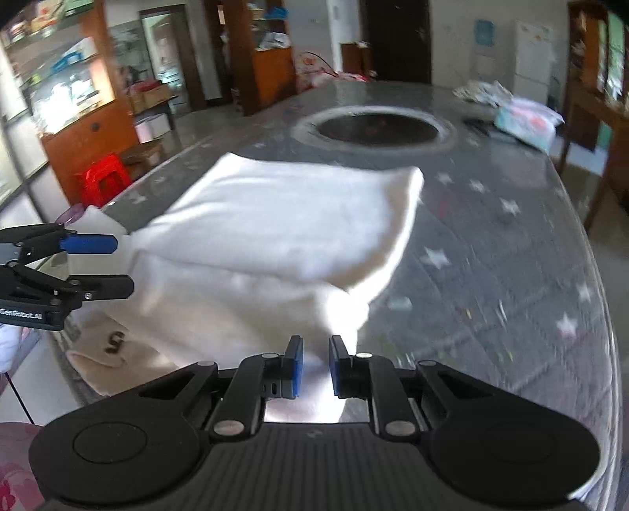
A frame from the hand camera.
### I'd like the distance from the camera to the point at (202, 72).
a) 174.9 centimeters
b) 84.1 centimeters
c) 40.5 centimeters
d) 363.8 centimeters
d)

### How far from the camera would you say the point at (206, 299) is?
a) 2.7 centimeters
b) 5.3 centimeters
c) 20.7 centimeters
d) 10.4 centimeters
c)

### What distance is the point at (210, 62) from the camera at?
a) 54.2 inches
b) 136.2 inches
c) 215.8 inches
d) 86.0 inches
b)

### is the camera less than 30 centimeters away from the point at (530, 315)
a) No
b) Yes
b)

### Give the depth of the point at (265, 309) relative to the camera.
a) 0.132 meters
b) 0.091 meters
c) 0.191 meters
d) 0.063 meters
c)

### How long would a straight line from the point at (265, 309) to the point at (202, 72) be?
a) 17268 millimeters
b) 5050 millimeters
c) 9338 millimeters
b)

